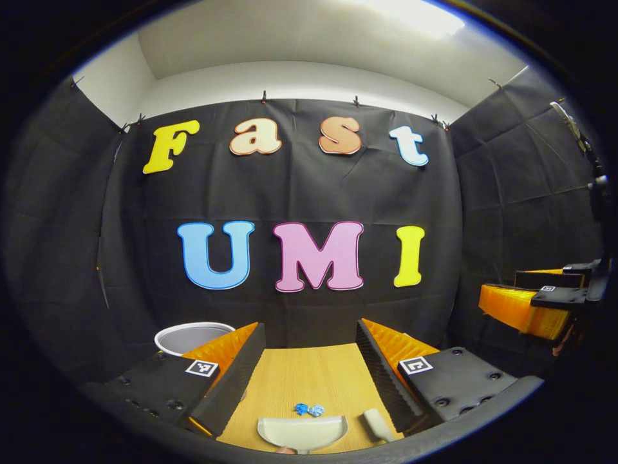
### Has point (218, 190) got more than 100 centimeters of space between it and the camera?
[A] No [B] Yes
[A]

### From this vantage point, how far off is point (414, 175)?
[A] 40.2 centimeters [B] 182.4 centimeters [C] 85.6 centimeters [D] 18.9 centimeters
[C]

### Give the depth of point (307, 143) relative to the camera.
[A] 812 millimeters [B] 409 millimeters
[A]

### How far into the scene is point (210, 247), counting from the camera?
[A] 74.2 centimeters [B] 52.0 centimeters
[A]

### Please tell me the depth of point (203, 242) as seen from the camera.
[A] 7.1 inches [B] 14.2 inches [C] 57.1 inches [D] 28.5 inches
[D]

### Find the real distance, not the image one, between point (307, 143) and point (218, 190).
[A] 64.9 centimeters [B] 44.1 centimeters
[B]

